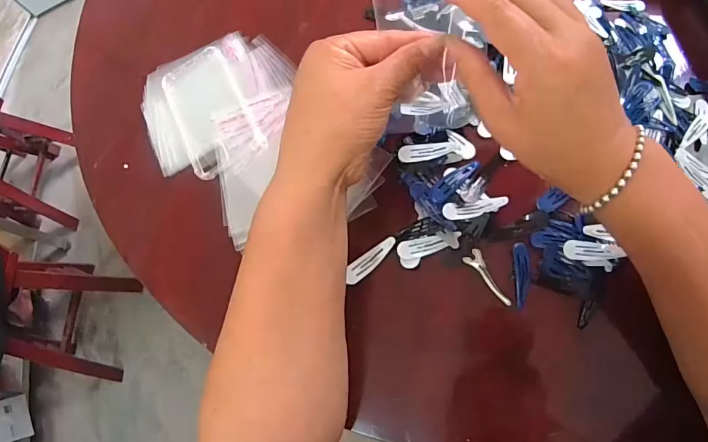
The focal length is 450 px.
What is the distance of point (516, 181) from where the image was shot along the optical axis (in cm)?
31.5

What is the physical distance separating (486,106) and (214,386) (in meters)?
0.232

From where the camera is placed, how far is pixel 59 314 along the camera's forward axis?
1598 mm

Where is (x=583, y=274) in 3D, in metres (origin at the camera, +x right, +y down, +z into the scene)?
(0.161, 0.037, 0.286)

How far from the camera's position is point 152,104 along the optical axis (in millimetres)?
413

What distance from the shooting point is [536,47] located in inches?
7.20

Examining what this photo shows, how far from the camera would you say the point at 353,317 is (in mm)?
331

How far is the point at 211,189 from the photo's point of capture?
384 millimetres

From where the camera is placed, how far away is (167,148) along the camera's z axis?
1.299ft

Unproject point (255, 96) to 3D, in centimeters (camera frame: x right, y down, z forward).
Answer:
(-9.2, -11.4, 39.6)

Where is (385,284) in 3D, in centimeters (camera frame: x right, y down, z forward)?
(2.2, 4.6, 32.2)

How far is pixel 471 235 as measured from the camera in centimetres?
31.3

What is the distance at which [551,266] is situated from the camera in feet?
0.968
